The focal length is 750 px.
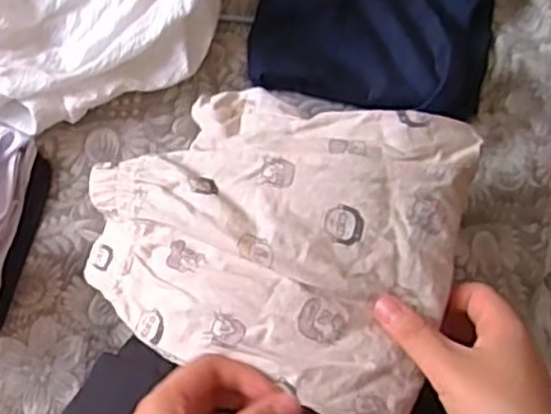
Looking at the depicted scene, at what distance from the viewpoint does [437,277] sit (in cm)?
45.5

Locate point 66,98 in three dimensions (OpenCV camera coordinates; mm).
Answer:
(-162, -83, 563)

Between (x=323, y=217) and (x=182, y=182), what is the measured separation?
9.1 cm

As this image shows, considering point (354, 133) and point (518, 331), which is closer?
point (518, 331)

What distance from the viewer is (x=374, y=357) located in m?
0.434

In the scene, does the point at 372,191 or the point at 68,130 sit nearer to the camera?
the point at 372,191

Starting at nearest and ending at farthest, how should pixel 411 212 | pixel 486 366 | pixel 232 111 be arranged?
pixel 486 366 < pixel 411 212 < pixel 232 111

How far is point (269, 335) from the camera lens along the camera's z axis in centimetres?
43.3

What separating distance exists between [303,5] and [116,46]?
165mm

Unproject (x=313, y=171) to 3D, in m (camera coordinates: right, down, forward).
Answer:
(0.021, -0.022, 0.461)

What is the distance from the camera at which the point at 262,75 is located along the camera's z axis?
613 millimetres

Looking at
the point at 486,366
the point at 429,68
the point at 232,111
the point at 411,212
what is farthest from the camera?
the point at 429,68

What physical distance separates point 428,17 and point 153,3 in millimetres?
230

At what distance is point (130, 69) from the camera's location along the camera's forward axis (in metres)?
0.575

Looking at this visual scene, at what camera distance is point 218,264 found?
453 millimetres

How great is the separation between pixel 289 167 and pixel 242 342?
0.110 meters

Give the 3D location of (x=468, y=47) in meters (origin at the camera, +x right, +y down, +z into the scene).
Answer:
(0.158, -0.133, 0.655)

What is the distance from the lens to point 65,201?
22.57 inches

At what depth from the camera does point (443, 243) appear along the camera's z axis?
45.8cm

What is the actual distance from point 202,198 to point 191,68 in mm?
173

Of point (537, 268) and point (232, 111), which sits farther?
point (537, 268)

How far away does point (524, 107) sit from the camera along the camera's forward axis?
0.685 m
